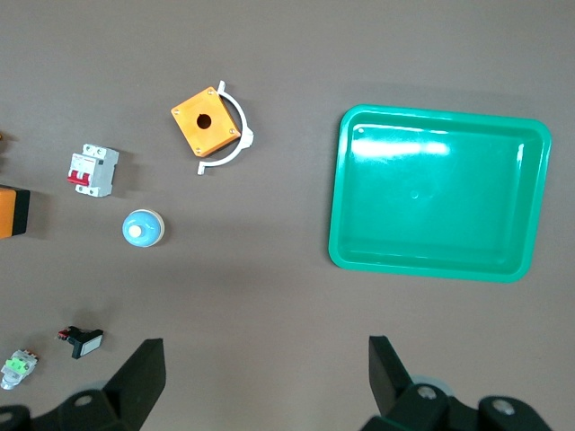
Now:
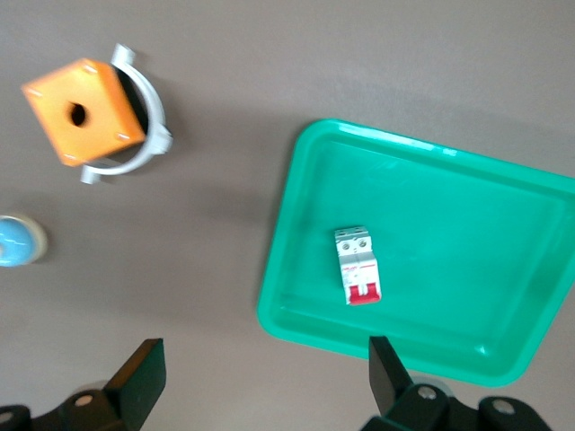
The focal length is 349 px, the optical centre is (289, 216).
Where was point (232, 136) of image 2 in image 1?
[295, 129]
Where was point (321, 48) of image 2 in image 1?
[345, 66]
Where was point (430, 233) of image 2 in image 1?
[439, 175]
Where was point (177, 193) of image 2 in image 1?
[260, 175]
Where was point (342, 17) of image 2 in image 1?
[356, 46]
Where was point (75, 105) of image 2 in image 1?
[203, 115]
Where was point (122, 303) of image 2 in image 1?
[223, 268]
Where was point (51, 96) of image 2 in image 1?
[187, 112]
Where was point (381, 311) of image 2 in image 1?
[416, 240]
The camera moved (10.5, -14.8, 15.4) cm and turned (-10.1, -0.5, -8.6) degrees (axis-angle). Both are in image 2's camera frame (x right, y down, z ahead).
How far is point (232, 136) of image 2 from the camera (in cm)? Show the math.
Match in image 1: (295, 129)
Lens distortion: small
Corrected for the turn = (295, 129) rotated by (10.1, 0.5, 8.6) degrees = (317, 62)
Disparity in x = 317 − 232 = 85 px
Pixels from centre = 317 − 289 = 28 px
Depth = (focal length × move right − pixels from centre × move ahead) / disparity = (349 × 10.5 − 28 × 15.4) / 85 = (3664.5 − 431.2) / 85 = 3233.3 / 85 = 38.0 cm
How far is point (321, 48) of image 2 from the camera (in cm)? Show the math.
Match in image 1: (345, 66)
Lens distortion: small
Corrected for the turn = (345, 66) rotated by (10.1, 0.5, 8.6) degrees = (383, -2)
Disparity in x = 383 − 321 = 62 px
Pixels from centre = 383 − 289 = 94 px
Depth = (focal length × move right − pixels from centre × move ahead) / disparity = (349 × 10.5 − 94 × 15.4) / 62 = (3664.5 − 1447.6) / 62 = 2216.9 / 62 = 35.8 cm
